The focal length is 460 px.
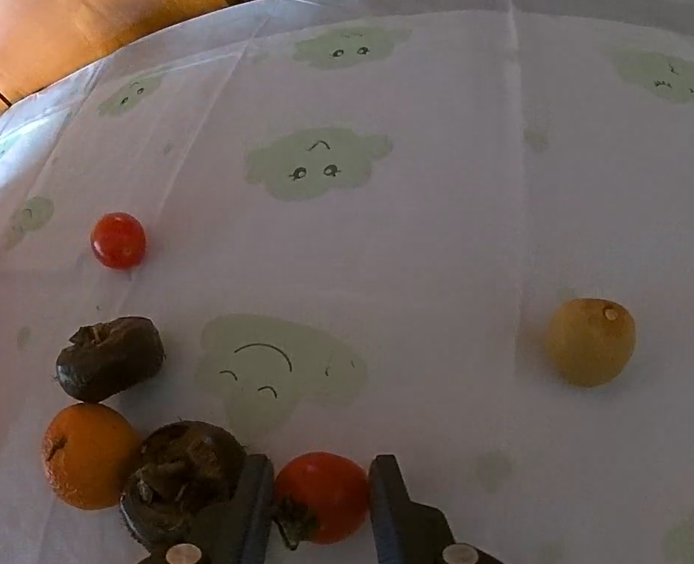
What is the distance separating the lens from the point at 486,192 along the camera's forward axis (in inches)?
6.57

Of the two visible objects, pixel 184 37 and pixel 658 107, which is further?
pixel 184 37

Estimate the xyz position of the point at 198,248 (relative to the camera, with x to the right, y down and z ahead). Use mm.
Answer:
(-64, -16, 193)

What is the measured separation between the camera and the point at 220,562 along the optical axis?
70 mm

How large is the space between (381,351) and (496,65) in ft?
0.510

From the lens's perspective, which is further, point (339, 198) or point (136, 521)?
point (339, 198)

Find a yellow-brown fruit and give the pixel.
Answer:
[592, 342]

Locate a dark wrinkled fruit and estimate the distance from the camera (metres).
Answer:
(181, 478), 0.118 metres

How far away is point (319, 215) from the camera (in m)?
0.183

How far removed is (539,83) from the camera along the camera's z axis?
18.9 centimetres

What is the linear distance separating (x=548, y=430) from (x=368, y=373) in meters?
0.060

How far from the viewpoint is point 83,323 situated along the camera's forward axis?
192mm

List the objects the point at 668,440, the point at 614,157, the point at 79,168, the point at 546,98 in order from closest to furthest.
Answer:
the point at 668,440 → the point at 614,157 → the point at 546,98 → the point at 79,168

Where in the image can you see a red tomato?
[323,497]

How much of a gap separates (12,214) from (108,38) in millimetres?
222

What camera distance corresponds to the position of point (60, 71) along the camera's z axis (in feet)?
1.354

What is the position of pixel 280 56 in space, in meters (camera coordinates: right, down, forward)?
(-0.038, -0.138, 0.253)

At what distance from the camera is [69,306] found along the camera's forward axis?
0.201 meters

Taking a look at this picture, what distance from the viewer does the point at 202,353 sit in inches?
6.56
